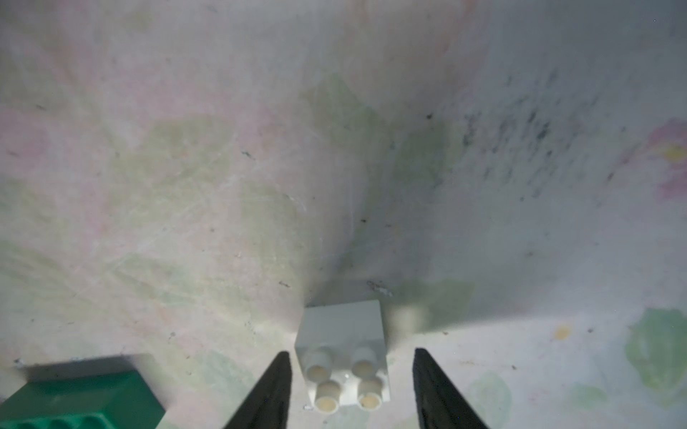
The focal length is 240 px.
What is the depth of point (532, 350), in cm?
10.6
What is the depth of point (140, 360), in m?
0.117
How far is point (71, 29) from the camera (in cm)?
7.0
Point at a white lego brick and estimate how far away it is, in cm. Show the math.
Location: (340, 338)
Endpoints: (299, 364), (386, 353)
Span in pixels = √((386 − 299)² + (364 − 353)²) = 88 px
Physical span ≈ 3.1 cm
Depth = focal length × physical span ÷ span in pixels = 240 × 3.1 ÷ 88 = 8.5 cm
